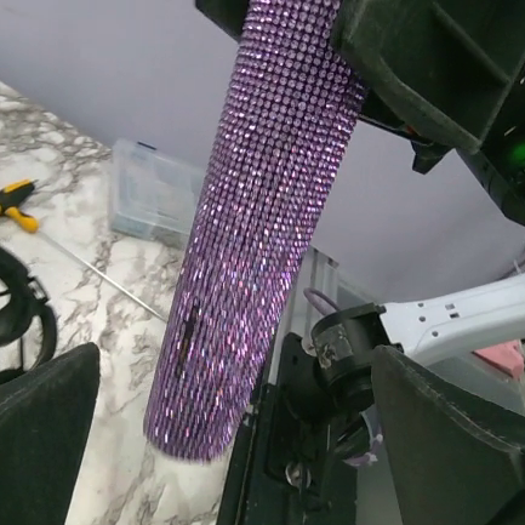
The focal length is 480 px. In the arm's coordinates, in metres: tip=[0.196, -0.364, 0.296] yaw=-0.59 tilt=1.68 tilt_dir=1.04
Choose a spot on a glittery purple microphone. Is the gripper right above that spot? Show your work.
Glittery purple microphone: at (294, 100)
Spot straight below the gripper: (211, 384)
Gap right in the picture ≈ -0.019 m, after correcting for the viewing angle (in raw pixels, the point is right of the landing spot)
Gap up in the picture ≈ 0.032 m
Picture right, in the arm's axes = (cos(yaw), sin(yaw)) = (cos(-0.59), sin(-0.59)) = (0.831, -0.556)
Picture up, in the arm's axes = (-sin(yaw), cos(yaw)) = (0.556, 0.831)
Move = gap right × picture right + gap up × picture up = -0.019 × (0.831, -0.556) + 0.032 × (0.556, 0.831) = (0.002, 0.037) m
Target = tip + move = (0.196, -0.364) + (0.002, 0.037) = (0.198, -0.327) m
Length of the move = √(0.002² + 0.037²) = 0.037 m
Lined up (within 0.02 m)? 0.037 ≥ 0.02, so no
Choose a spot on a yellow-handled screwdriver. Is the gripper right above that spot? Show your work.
Yellow-handled screwdriver: at (5, 203)
Spot straight below the gripper: (211, 384)
Gap right in the picture ≈ -0.144 m
Gap up in the picture ≈ 0.325 m
Picture right, in the arm's axes = (cos(yaw), sin(yaw)) = (cos(-0.59), sin(-0.59)) = (0.831, -0.556)
Picture up, in the arm's axes = (-sin(yaw), cos(yaw)) = (0.556, 0.831)
Move = gap right × picture right + gap up × picture up = -0.144 × (0.831, -0.556) + 0.325 × (0.556, 0.831) = (0.061, 0.350) m
Target = tip + move = (0.196, -0.364) + (0.061, 0.350) = (0.257, -0.014) m
Length of the move = √(0.061² + 0.350²) = 0.355 m
Lined up (within 0.02 m)? 0.355 ≥ 0.02, so no
